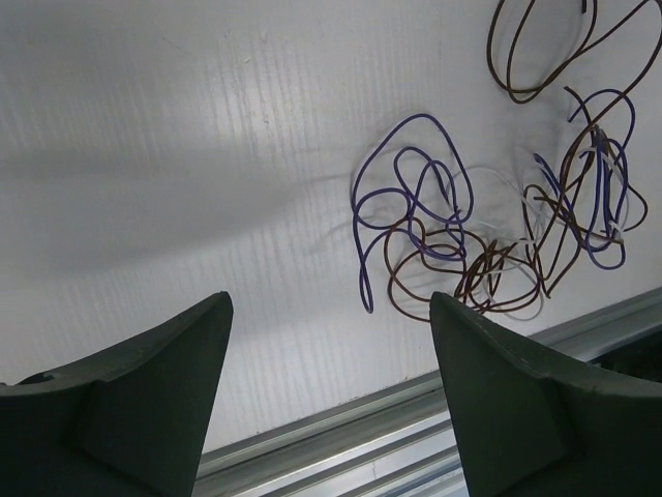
What's the distance from my viewpoint to the surface at 539,416?
Answer: Close to 7.0 centimeters.
What's the distance from my viewpoint to the surface at 462,97?
Answer: Close to 21.2 centimeters.
What's the distance from my viewpoint to the surface at 432,356?
Answer: Close to 27.1 centimeters.
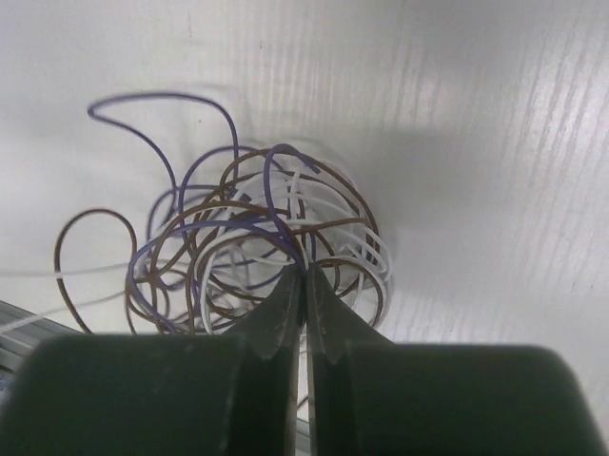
What's the distance from my viewpoint to the surface at 14,83?
Answer: Close to 20.6 centimeters.
What's the distance from my viewpoint to the surface at 317,325?
Answer: Close to 8.7 centimeters.
What's the distance from my viewpoint to the surface at 237,41?
Answer: Close to 15.4 centimeters.
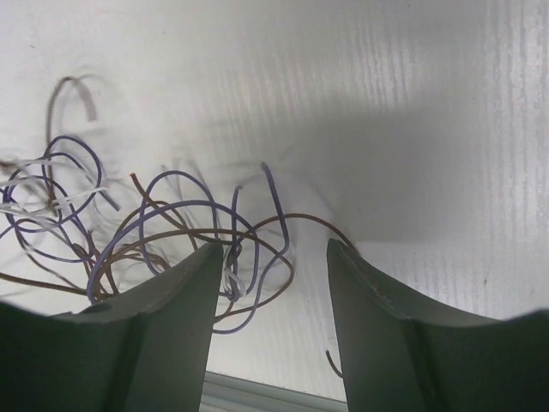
What's the distance from my viewpoint to the surface at 366,380?
Answer: Close to 8.5 centimeters.
What's the distance from my viewpoint to the surface at 395,336?
Answer: Close to 6.5 centimeters.
What's the distance from my viewpoint to the surface at 390,37?
Answer: Close to 12.1 centimeters.
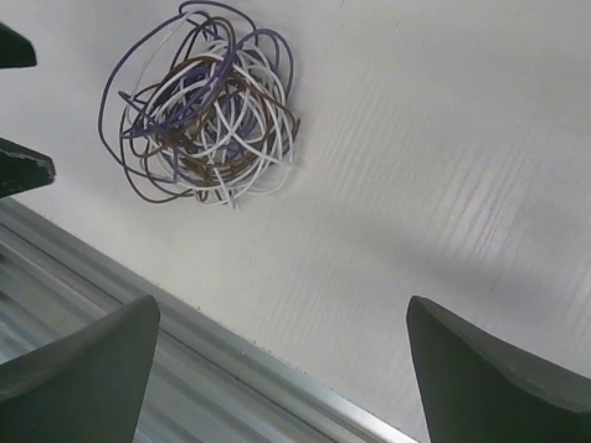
What's the distance from my viewpoint to the surface at 347,439?
Answer: Close to 27.0 centimeters.
What's the distance from my viewpoint to the surface at 26,357?
Answer: Close to 9.5 centimeters.
What's the distance from my viewpoint to the surface at 586,3?
Answer: Close to 22.1 centimeters.
